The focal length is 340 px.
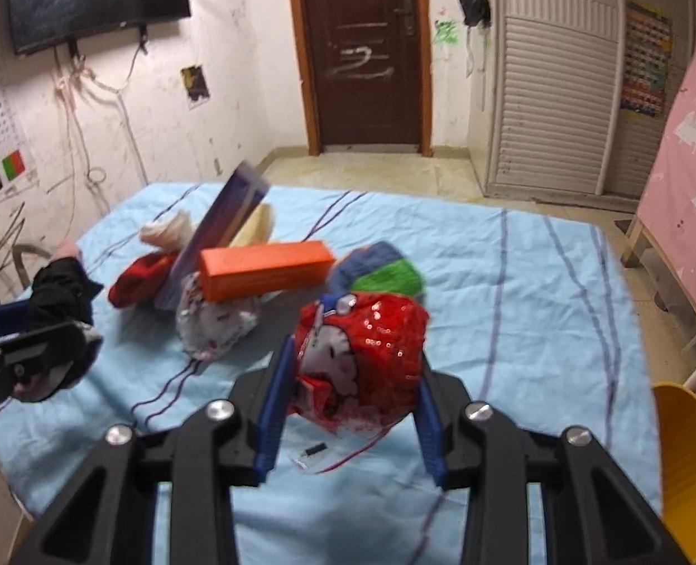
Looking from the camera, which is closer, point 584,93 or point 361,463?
point 361,463

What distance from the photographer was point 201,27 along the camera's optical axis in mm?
1314

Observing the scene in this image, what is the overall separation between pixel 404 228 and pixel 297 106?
232.5 centimetres

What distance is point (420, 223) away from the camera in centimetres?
29.9

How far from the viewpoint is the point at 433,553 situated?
10.9 centimetres

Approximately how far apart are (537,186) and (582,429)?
202.9cm

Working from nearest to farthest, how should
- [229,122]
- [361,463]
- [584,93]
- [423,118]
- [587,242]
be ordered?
1. [361,463]
2. [587,242]
3. [584,93]
4. [229,122]
5. [423,118]

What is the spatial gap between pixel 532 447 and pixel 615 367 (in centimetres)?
16.0

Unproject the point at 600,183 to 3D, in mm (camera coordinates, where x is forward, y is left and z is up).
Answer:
(1579, -1510, 568)

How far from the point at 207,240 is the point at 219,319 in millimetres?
56

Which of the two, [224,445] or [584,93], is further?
[584,93]

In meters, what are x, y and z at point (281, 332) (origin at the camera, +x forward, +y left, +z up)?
(0.220, 0.043, -0.033)

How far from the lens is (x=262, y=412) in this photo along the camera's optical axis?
8.1 cm

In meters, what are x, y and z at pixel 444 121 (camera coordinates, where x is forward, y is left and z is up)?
(2.147, -0.677, 1.115)

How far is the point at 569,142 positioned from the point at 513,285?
1826 mm

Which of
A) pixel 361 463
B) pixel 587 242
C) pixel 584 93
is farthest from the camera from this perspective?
pixel 584 93

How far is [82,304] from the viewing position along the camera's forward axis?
0.448 feet

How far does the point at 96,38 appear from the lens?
2.417 ft

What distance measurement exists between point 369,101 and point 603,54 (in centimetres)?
160.4

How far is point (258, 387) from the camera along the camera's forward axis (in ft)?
0.30

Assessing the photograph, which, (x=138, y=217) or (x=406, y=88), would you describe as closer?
(x=138, y=217)

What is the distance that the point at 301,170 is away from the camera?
7.485 ft

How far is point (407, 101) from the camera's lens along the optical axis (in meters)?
2.12
